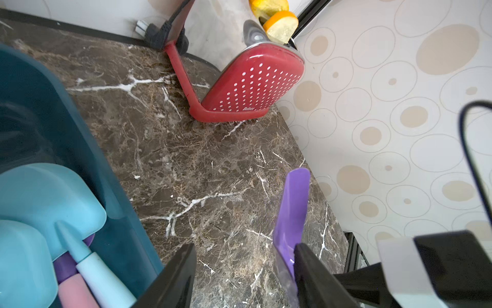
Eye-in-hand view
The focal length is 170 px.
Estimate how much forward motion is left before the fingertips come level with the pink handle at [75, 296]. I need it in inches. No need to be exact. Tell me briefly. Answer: Roughly 1 in ahead of the tips.
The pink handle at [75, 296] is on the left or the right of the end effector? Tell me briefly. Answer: From what I can see, left.
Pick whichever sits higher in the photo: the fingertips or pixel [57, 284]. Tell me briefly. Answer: In the photo, the fingertips appear higher than pixel [57, 284].
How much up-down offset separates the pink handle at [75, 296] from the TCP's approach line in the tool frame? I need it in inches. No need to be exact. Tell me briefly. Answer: Should be 4 in down.
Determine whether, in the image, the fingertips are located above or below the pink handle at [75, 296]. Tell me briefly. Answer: The fingertips appear above the pink handle at [75, 296] in the image.
